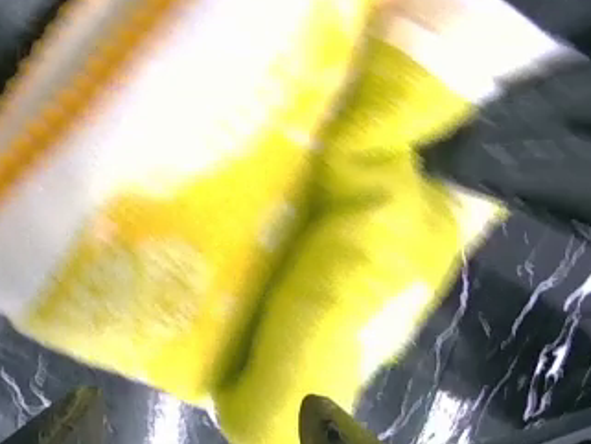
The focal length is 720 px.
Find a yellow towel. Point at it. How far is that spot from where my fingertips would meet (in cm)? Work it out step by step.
Where the fingertips would meet: pixel (199, 411), depth ≈ 14.9 cm
Yellow towel: pixel (192, 201), depth ≈ 15.5 cm
Ahead = object depth − fingertip depth = 15.5 − 14.9 = 0.6 cm
Right of the fingertips ≈ -0.2 cm
Down from the fingertips ≈ -4.4 cm
Distance = √(ahead² + right² + down²) = √(0.6² + (-0.2)² + (-4.4)²) = 4.4 cm
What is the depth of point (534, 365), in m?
0.313
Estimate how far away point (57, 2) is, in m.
0.141
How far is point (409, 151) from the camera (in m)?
0.169
